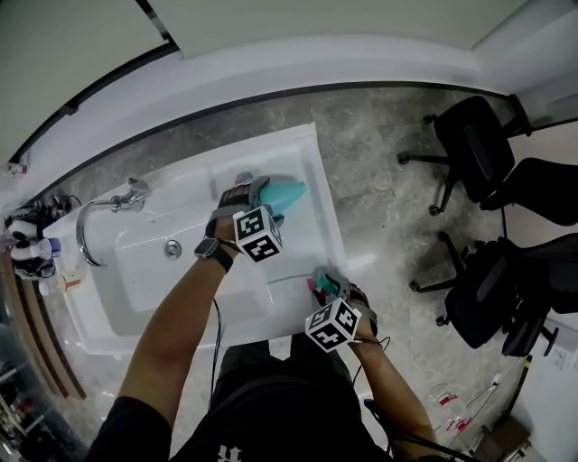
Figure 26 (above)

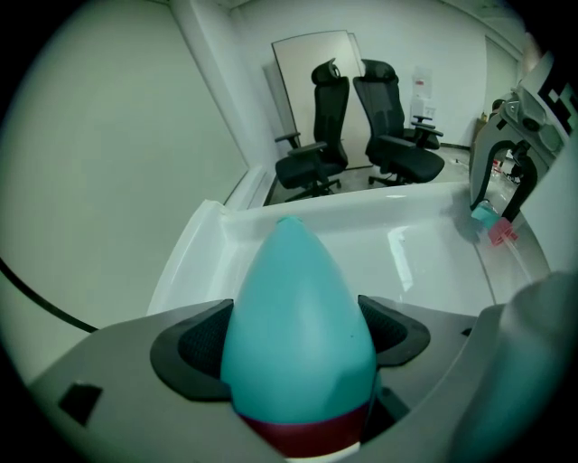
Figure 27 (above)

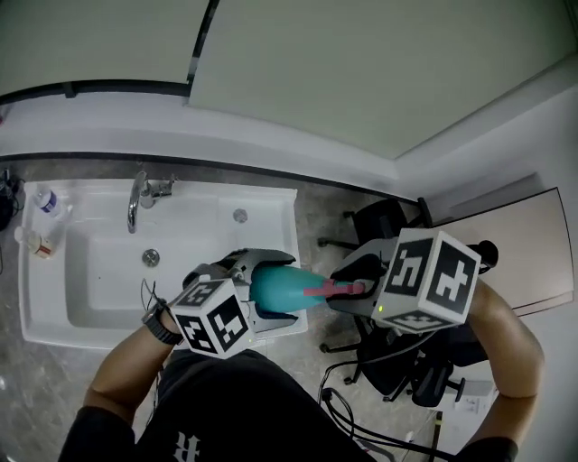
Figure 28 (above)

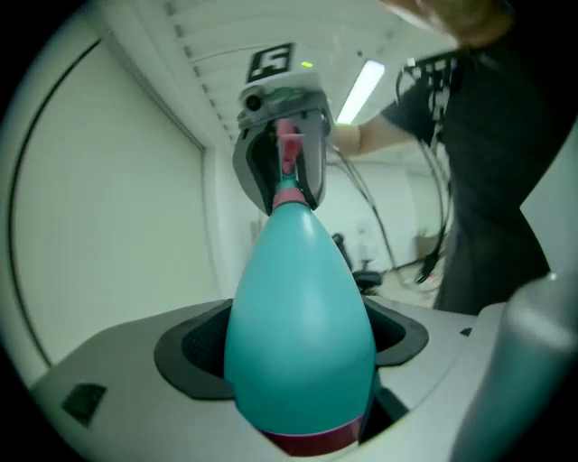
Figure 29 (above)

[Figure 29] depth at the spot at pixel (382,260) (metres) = 2.6
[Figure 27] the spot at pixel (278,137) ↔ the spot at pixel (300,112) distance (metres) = 0.6
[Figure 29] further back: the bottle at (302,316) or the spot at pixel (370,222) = spot at pixel (370,222)
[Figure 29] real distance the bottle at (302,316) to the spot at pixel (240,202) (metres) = 2.8
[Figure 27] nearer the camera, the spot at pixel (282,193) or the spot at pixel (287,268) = spot at pixel (287,268)
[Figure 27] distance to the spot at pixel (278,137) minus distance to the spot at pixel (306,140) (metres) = -0.4
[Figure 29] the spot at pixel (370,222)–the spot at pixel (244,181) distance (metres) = 3.0
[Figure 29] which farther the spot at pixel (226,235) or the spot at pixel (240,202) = spot at pixel (240,202)
